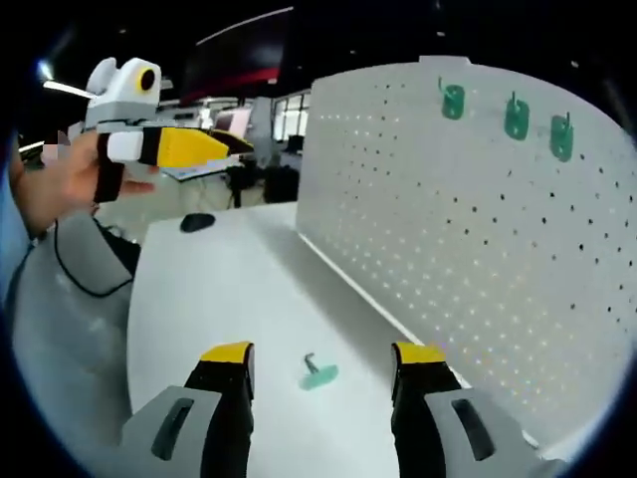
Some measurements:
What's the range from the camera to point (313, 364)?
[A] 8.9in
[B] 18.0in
[A] 8.9in
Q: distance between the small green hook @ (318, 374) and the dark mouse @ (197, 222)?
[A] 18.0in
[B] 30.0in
[A] 18.0in
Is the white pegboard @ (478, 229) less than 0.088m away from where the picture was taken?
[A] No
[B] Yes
[A] No
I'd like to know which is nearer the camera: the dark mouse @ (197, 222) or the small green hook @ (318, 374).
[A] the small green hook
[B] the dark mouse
[A] the small green hook
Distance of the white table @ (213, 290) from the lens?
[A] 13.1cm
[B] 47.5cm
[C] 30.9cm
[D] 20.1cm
[C] 30.9cm
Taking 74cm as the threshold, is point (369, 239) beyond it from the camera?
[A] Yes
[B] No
[B] No
